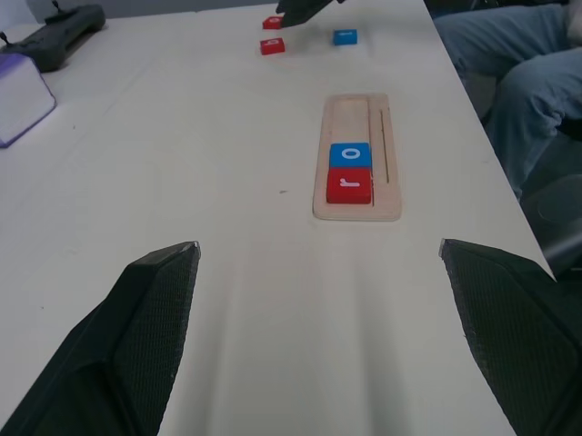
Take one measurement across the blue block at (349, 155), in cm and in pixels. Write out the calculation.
Real size ≈ 2.9 cm
Opposite edges: (330, 155), (370, 155)
Size in the image = 370 - 330 = 40 px
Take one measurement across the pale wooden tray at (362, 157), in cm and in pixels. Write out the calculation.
Real size ≈ 5.6 cm
Opposite edges: (318, 157), (395, 157)
Size in the image = 395 - 318 = 77 px
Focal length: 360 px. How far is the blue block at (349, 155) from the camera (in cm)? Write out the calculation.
Distance = focal length · real size / size in the image = 360 · 2.9 / 40 = 26.1 cm
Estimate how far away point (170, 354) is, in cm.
7.9
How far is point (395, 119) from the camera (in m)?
0.300
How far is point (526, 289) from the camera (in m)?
0.068
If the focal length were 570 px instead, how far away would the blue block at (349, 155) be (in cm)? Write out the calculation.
Distance = focal length · real size / size in the image = 570 · 2.9 / 40 = 41.3 cm
